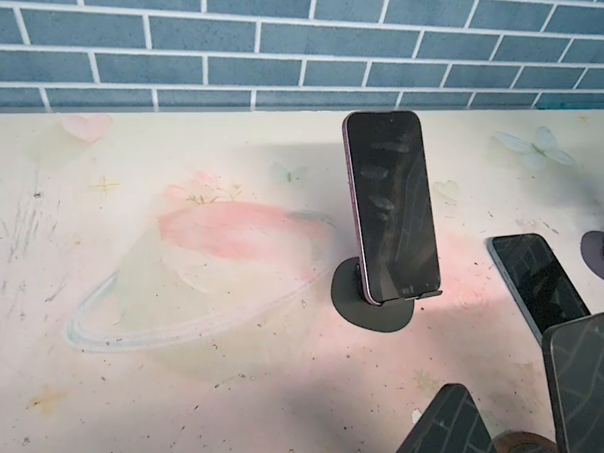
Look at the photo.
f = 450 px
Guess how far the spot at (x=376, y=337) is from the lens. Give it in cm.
approx. 40.3 centimetres
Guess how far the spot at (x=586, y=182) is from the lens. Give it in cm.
approx. 61.5 centimetres
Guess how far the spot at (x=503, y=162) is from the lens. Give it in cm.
approx. 61.3 centimetres
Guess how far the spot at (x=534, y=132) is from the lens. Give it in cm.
approx. 67.7 centimetres
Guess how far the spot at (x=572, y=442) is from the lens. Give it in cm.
approx. 26.2 centimetres
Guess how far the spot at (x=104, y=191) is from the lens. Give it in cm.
approx. 47.3 centimetres
